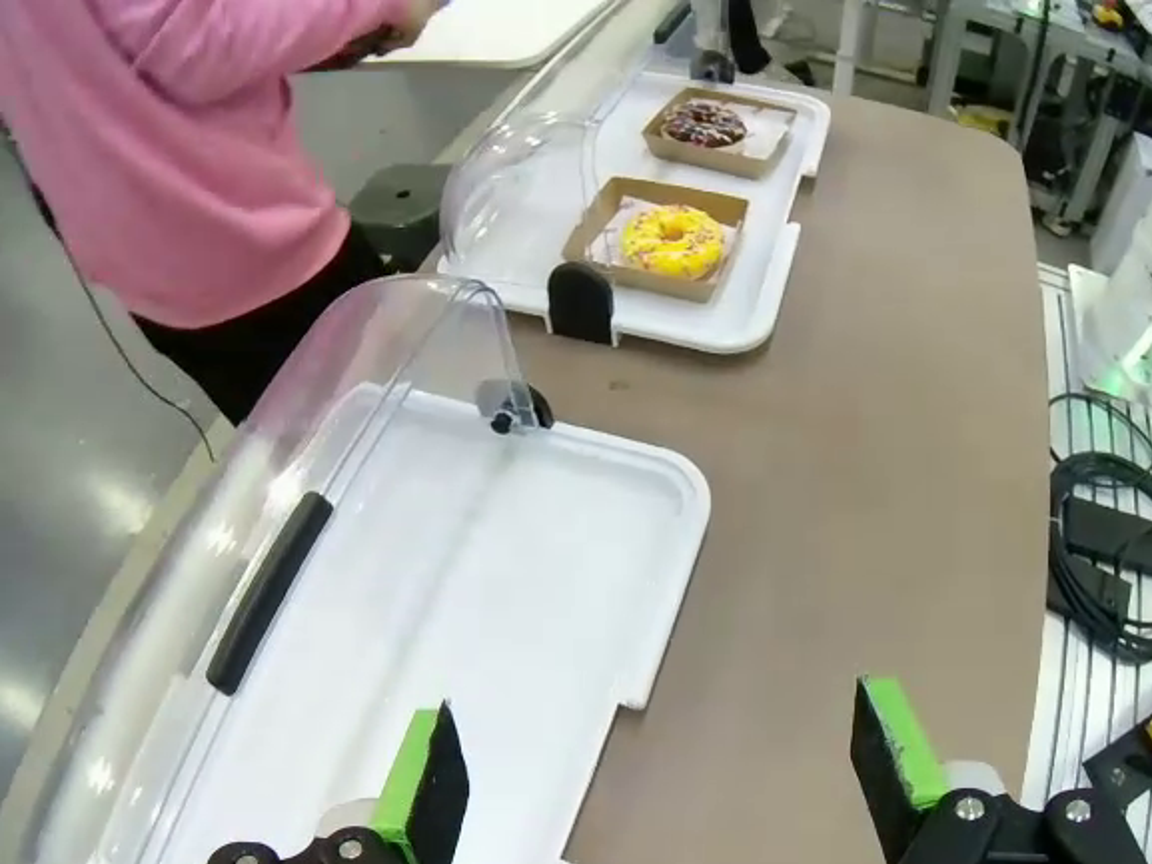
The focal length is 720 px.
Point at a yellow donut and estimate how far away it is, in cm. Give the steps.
Position in the image: (671, 240)
Edges: (624, 233), (721, 247)
Apparent span = √((721 - 624)² + (247 - 233)²) = 98 px
Actual span ≈ 8.8 cm
Depth = focal length × actual span / apparent span = 720 × 8.8 / 98 = 64.7 cm
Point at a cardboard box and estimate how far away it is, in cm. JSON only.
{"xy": [663, 148], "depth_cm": 71.6}
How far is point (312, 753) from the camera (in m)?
0.414
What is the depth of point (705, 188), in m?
0.703
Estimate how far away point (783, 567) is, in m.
0.485
